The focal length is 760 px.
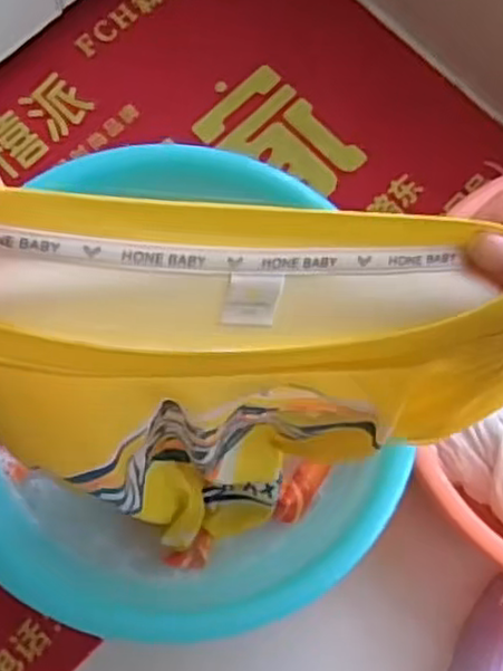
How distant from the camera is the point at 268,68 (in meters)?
0.826

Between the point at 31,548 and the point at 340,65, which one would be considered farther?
the point at 340,65

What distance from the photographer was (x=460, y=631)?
26.41 inches

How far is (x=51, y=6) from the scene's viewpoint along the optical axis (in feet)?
2.514

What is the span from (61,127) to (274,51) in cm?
24.3

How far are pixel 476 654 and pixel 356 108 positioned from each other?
21.68 inches

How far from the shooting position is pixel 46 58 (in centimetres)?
79.2

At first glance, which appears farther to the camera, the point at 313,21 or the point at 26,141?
the point at 313,21

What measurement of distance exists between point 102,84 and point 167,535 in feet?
1.560

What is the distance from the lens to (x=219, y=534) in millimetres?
608

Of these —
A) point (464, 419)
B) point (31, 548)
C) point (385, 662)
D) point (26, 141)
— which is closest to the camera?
point (464, 419)

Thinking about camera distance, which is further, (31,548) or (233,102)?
(233,102)

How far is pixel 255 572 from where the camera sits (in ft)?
1.928

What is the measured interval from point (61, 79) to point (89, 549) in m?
0.480

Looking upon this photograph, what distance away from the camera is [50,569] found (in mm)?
558

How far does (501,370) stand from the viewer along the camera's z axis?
1.098ft

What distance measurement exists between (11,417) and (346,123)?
60.2 centimetres

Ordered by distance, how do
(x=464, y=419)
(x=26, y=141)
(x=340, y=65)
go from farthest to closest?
(x=340, y=65) > (x=26, y=141) > (x=464, y=419)

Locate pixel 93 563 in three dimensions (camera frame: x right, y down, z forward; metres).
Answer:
(-0.126, 0.181, 0.586)

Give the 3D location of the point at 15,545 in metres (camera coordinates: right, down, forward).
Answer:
(-0.177, 0.157, 0.550)

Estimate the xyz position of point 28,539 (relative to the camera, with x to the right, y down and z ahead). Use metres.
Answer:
(-0.171, 0.156, 0.562)

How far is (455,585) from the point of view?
668 mm

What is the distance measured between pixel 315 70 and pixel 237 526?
496 mm
